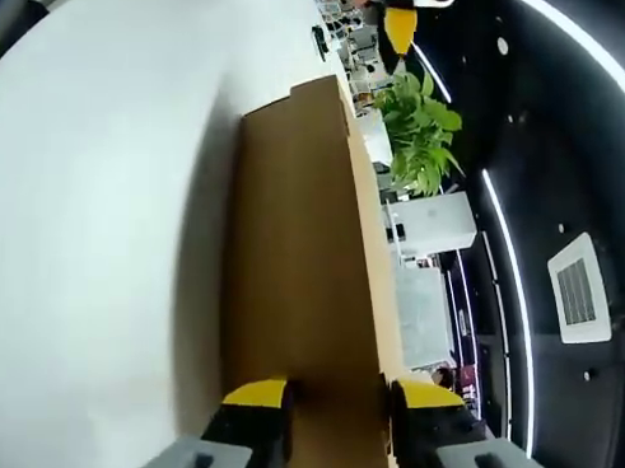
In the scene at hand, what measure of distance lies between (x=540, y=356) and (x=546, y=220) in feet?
6.62

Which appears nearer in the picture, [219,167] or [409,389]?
[409,389]

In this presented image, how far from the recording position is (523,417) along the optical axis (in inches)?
104.52

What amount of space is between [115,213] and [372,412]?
0.489ft

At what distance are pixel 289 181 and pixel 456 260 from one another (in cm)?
627.0

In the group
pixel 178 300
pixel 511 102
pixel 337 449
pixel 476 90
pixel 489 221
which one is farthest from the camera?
pixel 489 221

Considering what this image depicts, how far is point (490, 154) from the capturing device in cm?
362.2

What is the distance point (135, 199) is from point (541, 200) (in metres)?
3.89

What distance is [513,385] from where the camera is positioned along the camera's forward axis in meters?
3.30

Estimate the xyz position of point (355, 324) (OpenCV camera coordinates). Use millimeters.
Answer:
(18, 39, 109)

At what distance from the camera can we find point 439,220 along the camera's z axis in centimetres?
481.0

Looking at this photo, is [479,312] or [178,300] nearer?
[178,300]

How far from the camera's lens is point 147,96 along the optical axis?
0.13 meters

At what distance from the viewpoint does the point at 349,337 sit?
108mm

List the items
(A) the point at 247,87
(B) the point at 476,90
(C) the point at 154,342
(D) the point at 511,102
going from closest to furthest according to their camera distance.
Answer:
(C) the point at 154,342 < (A) the point at 247,87 < (D) the point at 511,102 < (B) the point at 476,90

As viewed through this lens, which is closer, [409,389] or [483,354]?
[409,389]

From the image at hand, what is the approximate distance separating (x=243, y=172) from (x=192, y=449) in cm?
17.7

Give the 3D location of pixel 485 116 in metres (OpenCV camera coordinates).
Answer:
(2.791, -2.050, 3.423)

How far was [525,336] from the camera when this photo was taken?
9.514ft

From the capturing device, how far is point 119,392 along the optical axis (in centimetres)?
7.9

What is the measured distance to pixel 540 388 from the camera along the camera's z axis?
2334 mm

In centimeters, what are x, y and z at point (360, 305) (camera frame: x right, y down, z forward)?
(2.1, 3.1, 11.1)
